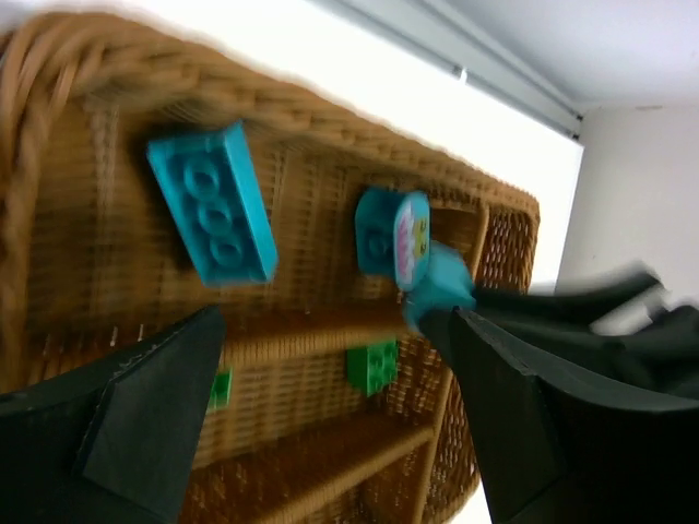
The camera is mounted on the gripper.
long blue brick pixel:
(213,202)
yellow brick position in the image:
Not visible.
